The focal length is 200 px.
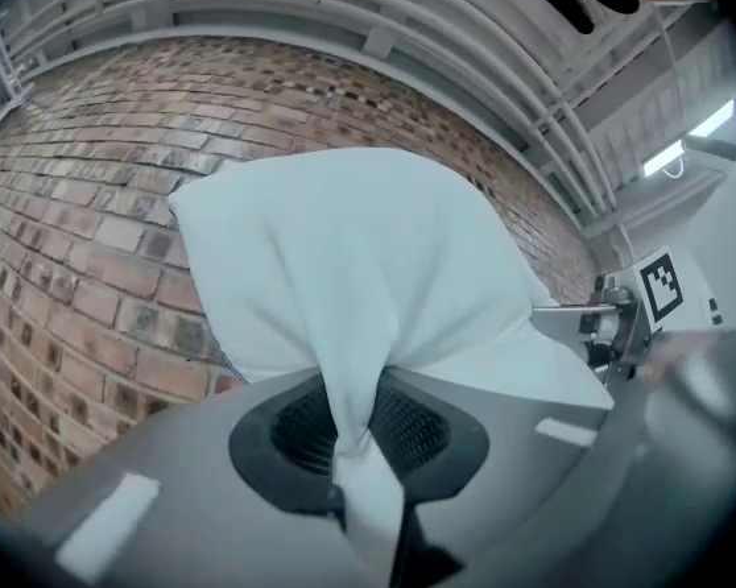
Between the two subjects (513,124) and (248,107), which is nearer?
(248,107)

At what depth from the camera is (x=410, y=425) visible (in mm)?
78

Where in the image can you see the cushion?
(360,256)

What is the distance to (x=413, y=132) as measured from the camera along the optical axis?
21.64 inches

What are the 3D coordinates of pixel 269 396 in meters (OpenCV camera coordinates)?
(-0.040, 0.043, 0.073)

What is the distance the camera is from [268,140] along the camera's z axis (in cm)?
32.7

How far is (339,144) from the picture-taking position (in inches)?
15.82

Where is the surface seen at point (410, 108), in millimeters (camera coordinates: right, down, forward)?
(192, -743, 605)

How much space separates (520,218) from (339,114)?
825 millimetres

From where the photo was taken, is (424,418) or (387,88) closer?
(424,418)

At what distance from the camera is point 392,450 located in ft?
0.281

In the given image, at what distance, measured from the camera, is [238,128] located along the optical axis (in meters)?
0.301

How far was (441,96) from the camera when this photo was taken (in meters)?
0.804

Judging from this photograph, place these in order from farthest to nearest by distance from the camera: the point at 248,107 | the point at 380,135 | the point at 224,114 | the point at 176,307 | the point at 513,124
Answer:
1. the point at 513,124
2. the point at 380,135
3. the point at 248,107
4. the point at 224,114
5. the point at 176,307

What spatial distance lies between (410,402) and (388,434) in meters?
0.028

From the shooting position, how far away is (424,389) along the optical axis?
0.284 feet

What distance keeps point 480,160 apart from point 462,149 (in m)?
0.124

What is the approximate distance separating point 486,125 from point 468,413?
1.650 m
